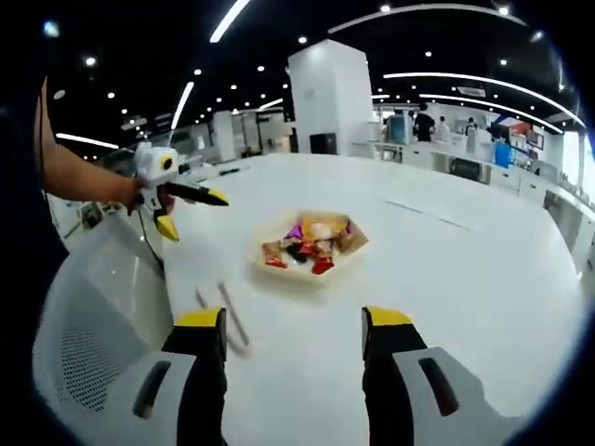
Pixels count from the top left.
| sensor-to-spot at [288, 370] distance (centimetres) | 16.5 |
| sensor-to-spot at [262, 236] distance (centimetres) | 39.2 |
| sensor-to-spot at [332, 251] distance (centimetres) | 33.0 |
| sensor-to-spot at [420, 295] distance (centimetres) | 22.5 |
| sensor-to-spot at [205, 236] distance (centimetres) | 46.0 |
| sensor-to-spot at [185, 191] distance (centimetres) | 34.2 |
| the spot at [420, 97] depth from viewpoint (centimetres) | 420.5 |
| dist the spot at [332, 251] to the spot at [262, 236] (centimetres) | 14.4 |
